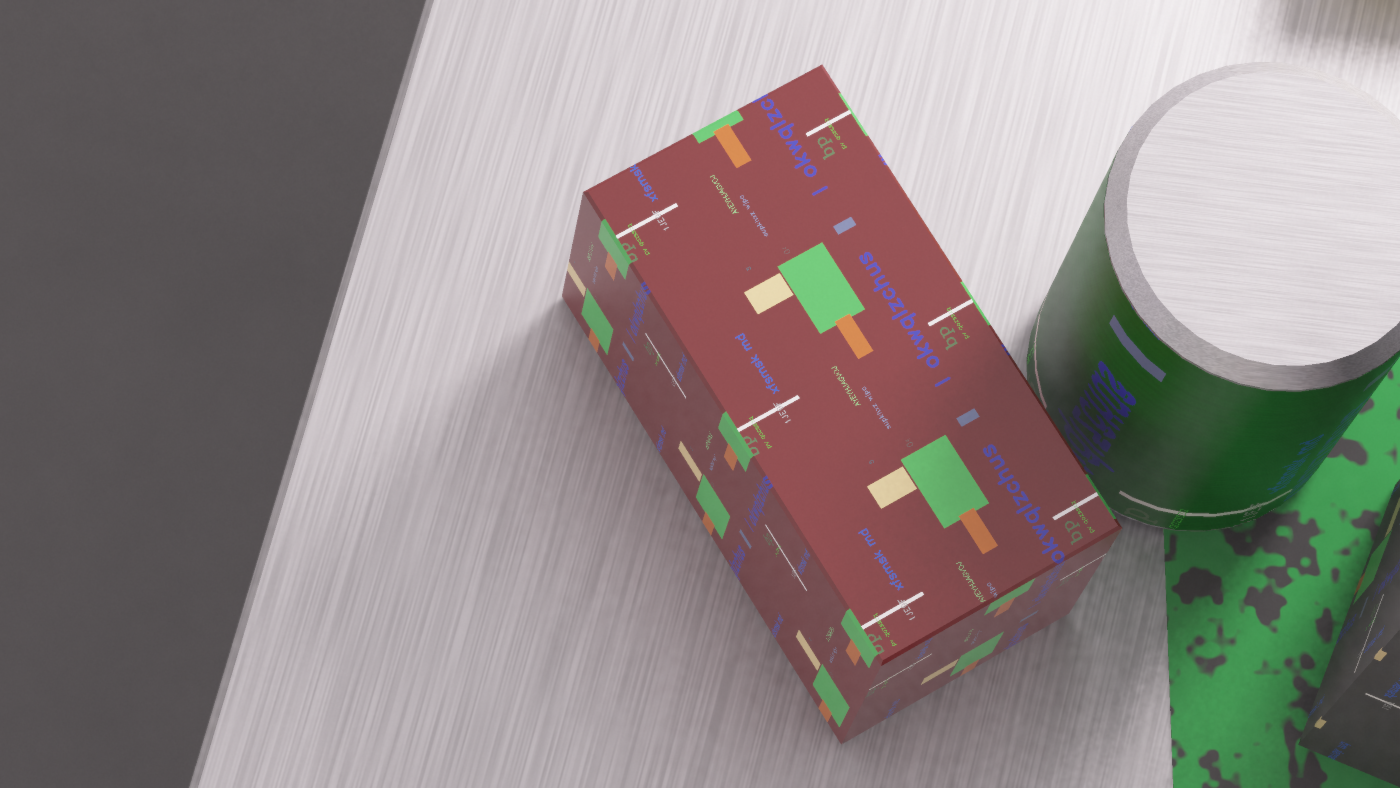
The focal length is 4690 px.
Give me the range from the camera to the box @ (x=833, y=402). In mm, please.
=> about 1006 mm
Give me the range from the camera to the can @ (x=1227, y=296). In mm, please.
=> about 978 mm
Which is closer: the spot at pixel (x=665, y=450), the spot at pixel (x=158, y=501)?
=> the spot at pixel (x=665, y=450)
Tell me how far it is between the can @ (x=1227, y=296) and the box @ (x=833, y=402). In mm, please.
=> about 89 mm
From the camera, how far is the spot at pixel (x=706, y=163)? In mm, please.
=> about 1021 mm
